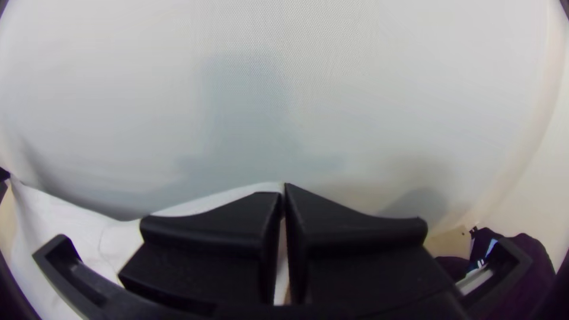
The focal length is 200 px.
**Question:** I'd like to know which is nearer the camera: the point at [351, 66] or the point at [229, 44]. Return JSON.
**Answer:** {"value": "point at [229, 44]"}

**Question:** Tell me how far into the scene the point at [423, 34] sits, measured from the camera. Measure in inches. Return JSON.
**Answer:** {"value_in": 5.4}

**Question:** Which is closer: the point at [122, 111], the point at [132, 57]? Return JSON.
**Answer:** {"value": "point at [132, 57]"}

